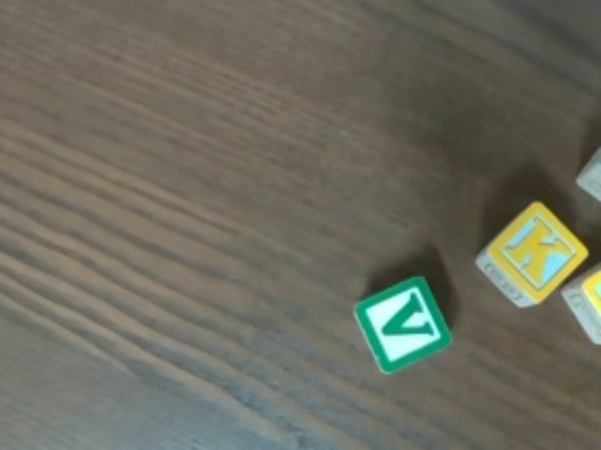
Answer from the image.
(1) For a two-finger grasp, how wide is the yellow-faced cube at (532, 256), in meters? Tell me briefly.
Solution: The real-world width of the yellow-faced cube at (532, 256) is close to 0.034 meters.
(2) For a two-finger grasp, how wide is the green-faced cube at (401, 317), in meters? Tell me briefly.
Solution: The real-world width of the green-faced cube at (401, 317) is close to 0.031 meters.
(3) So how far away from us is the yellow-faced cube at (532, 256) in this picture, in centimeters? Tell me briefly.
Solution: Measured from the camera, the yellow-faced cube at (532, 256) is 27.1 centimeters away.
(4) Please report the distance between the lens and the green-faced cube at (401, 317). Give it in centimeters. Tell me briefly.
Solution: The camera is separated from the green-faced cube at (401, 317) by 26.9 centimeters.
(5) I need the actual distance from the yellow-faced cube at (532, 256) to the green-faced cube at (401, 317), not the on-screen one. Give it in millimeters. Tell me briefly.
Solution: Straight-line distance, the yellow-faced cube at (532, 256) to the green-faced cube at (401, 317): 57 millimeters.
